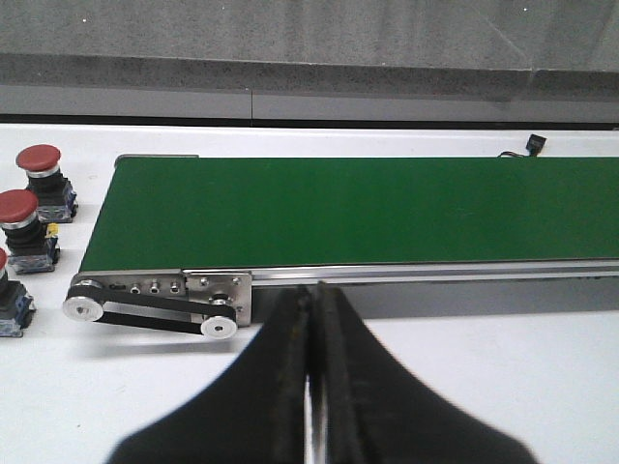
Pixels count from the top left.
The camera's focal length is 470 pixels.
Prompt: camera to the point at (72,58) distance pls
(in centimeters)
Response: Around 56.7 centimeters

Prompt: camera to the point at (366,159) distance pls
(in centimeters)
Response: Around 49.0 centimeters

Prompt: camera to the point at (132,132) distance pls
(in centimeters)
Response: Around 61.8 centimeters

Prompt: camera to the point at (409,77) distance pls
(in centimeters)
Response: Around 62.2 centimeters

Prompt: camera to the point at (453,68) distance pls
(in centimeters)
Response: Around 61.7 centimeters

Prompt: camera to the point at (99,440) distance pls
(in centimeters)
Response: Around 33.0 centimeters

